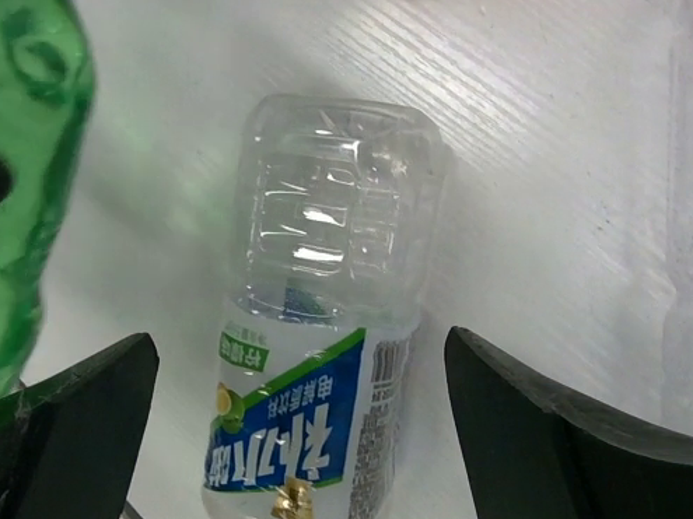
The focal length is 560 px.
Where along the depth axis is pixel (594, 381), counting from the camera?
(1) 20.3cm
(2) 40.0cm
1
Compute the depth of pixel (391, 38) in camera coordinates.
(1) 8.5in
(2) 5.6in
1
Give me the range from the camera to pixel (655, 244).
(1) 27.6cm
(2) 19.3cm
2
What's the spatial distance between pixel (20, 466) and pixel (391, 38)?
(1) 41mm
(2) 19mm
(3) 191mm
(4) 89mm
3
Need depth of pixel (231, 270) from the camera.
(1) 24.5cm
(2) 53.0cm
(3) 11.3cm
1
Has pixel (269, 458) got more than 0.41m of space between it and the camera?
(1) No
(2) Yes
1
